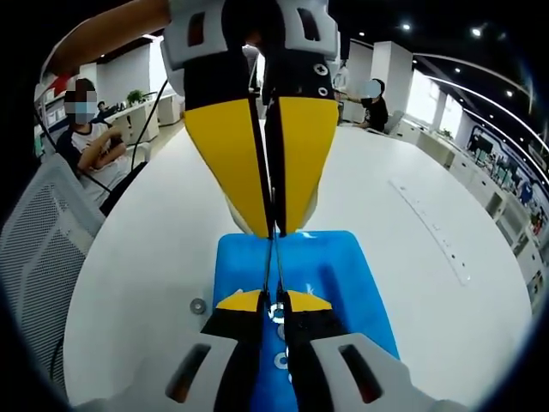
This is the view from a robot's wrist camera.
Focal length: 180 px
Please tell me the depth of the container at [343, 275] as seen from the camera. I need it in mm. -> 158 mm
How far away does the washer at [198, 304] sit from the point where this was shot in mm? -> 144 mm
Is the distance from the camera to the spot at [381, 160] greater than the distance to the spot at [385, 331]? Answer yes or no. -> yes
The spot at [299, 279] is how far from the camera in mm? -> 174 mm
Could you work out the distance between the container at [343, 275] and the washer at [198, 304] in mm? -> 141 mm
How far does the camera sit from the spot at [410, 112] in mm? -> 3227 mm
